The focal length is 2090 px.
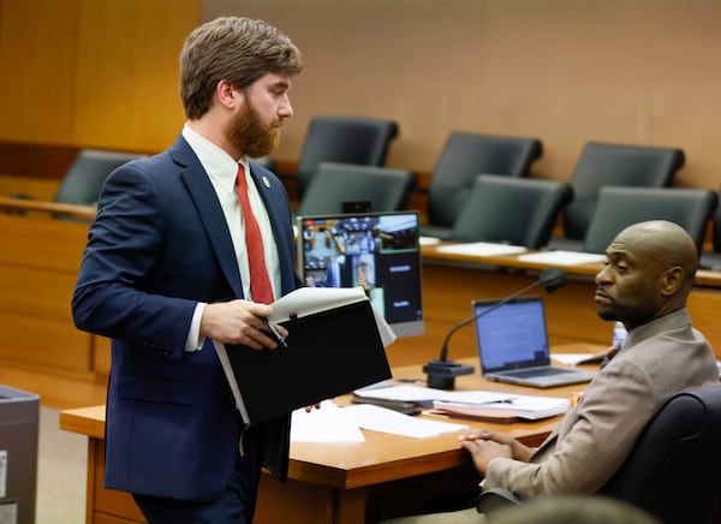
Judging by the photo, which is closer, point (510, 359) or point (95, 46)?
point (510, 359)

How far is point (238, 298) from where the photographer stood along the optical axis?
3.47 meters

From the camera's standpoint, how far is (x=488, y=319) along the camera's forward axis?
19.3 ft

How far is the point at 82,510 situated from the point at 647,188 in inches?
159

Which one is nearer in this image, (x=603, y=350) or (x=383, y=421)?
(x=383, y=421)

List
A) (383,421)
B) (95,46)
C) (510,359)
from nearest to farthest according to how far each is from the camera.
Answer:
(383,421)
(510,359)
(95,46)

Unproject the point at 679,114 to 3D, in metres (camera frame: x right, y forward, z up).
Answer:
(1.88, 12.31, 0.87)

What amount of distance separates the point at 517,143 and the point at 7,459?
7469 mm

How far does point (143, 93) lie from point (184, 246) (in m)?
12.5

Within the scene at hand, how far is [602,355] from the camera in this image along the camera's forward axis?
21.3 ft

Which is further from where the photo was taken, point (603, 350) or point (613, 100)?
point (613, 100)

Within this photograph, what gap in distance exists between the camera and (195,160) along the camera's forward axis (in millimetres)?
3517

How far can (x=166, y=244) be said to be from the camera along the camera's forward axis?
3.40 metres

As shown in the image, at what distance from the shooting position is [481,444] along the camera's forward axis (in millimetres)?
4390

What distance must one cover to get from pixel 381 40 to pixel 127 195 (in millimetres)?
11010

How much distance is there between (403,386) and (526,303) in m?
0.70

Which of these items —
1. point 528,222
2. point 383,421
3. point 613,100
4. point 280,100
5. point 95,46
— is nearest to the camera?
point 280,100

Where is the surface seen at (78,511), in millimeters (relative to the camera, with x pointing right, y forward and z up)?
(-944, 7008, -835)

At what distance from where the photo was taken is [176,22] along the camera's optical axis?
609 inches

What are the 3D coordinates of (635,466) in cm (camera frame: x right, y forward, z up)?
(49, 373, -37)

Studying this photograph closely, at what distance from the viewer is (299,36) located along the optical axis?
14827mm

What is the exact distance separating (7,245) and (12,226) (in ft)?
0.31

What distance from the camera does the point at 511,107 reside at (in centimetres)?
1332
